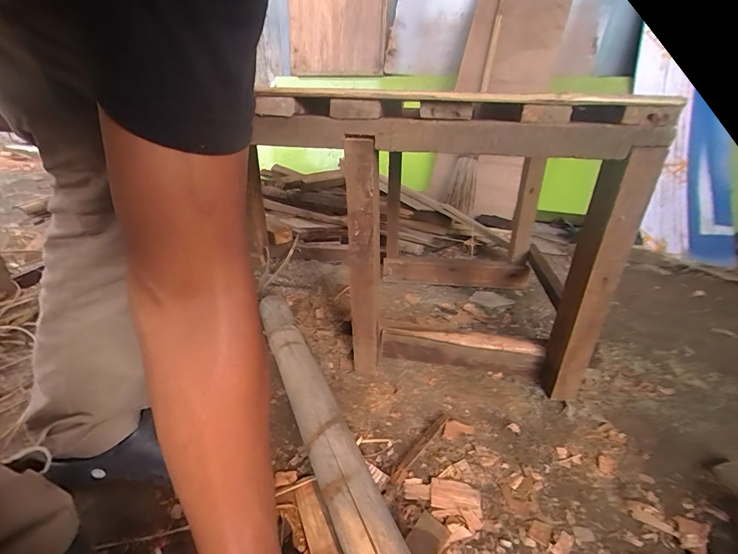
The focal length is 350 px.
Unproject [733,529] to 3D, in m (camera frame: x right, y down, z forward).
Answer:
(0.427, 0.295, 0.414)

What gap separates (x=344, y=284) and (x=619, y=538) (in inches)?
28.09

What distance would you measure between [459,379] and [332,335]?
0.27 m

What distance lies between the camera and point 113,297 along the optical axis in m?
0.33

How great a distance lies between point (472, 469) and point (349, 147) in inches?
17.97

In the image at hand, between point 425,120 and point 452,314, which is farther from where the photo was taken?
point 452,314

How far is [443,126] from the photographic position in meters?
0.43

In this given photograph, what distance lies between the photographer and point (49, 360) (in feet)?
1.19

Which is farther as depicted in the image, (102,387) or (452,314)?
(452,314)

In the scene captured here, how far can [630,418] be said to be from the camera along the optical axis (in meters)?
0.56

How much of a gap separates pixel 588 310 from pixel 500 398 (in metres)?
0.20

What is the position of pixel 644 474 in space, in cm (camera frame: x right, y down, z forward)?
(37.2, 26.6, 47.6)

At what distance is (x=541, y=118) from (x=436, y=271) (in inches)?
21.30

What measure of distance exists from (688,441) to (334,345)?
587 millimetres

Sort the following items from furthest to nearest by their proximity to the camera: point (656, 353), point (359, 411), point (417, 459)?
point (656, 353) → point (359, 411) → point (417, 459)

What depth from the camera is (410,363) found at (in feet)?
2.17

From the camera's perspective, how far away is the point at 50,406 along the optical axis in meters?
0.39

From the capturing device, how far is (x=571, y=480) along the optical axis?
1.525 feet

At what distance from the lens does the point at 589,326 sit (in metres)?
0.54

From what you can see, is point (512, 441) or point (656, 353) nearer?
point (512, 441)

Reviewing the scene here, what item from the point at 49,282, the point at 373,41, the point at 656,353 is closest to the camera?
the point at 49,282

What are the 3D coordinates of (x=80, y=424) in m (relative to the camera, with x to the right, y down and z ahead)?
(-0.319, 0.163, 0.390)

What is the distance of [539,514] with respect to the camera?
1.404ft
